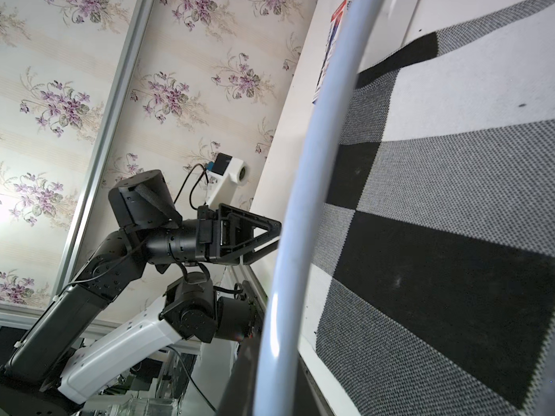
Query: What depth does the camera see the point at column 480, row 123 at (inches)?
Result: about 7.6 inches
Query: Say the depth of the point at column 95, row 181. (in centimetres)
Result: about 61.1 centimetres
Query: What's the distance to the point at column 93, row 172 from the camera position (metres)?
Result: about 0.607 metres
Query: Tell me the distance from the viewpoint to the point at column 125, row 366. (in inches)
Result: about 15.4 inches
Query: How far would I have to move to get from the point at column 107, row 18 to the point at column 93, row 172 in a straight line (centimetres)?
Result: about 33.7 centimetres
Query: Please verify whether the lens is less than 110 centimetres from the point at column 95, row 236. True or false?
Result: true
